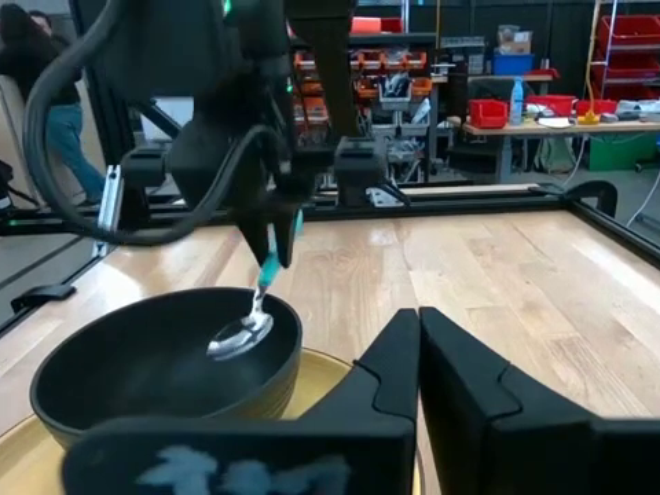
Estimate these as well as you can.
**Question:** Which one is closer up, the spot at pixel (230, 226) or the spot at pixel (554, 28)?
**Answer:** spot at pixel (230, 226)

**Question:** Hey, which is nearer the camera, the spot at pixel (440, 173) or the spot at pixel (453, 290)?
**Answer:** spot at pixel (453, 290)

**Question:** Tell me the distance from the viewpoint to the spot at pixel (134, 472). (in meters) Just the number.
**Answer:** 0.037

